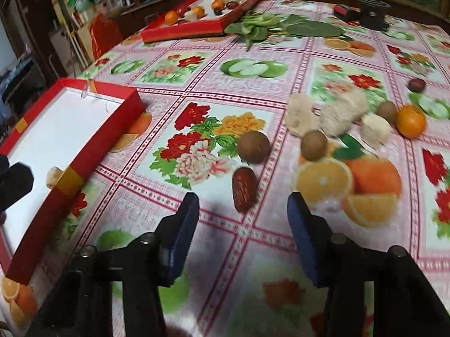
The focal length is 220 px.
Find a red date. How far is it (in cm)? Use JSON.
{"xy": [245, 190], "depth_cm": 13.8}
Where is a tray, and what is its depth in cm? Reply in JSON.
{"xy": [81, 155], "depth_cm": 16.1}
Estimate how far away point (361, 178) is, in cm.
14.4
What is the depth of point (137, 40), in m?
0.420
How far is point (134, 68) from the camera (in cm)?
32.1
